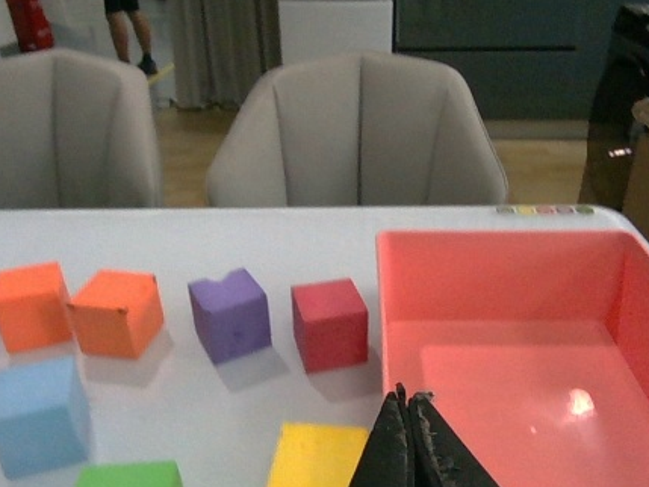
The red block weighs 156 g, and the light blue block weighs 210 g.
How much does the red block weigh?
The red block weighs 156 g.
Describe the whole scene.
A white table holds several colored blocks in orange, purple, red, blue, green and yellow, next to an open pinkish-red bin. A dark gripper reaches in from the bottom edge. Two light grey-beige chairs stand behind the table, and a person's legs can be seen in the background.
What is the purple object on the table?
It is a purple block with a notch in its top edge.
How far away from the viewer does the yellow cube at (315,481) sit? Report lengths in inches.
14.5 inches
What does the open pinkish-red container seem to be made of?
Smooth plastic
